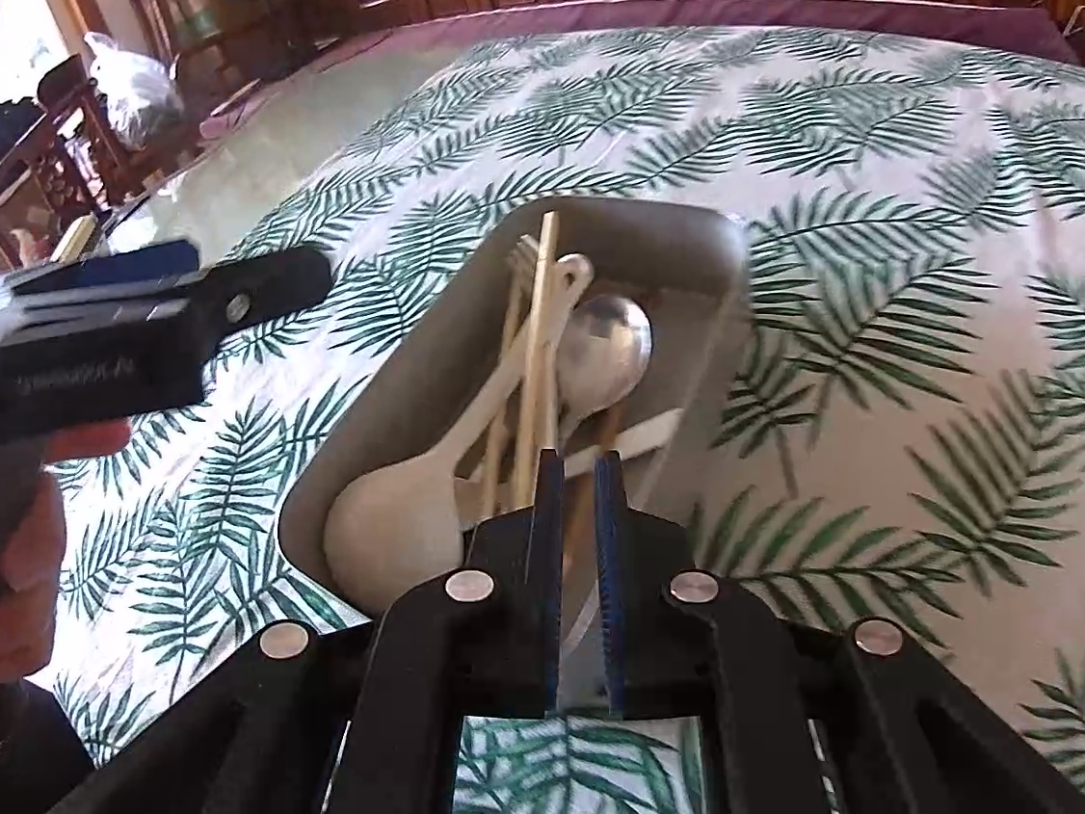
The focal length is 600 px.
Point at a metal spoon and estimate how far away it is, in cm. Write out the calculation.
Pixel: (607, 341)
Edge pixels: (555, 371), (645, 371)
Size in pixels = 645 − 555 = 90 px
Actual size ≈ 3.7 cm
Depth = focal length × actual size ÷ size in pixels = 600 × 3.7 ÷ 90 = 24.7 cm
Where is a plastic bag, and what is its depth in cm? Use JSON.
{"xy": [136, 85], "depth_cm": 138.8}
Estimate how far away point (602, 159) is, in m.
0.42
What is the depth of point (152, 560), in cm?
24.3
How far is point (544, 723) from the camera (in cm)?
16.6
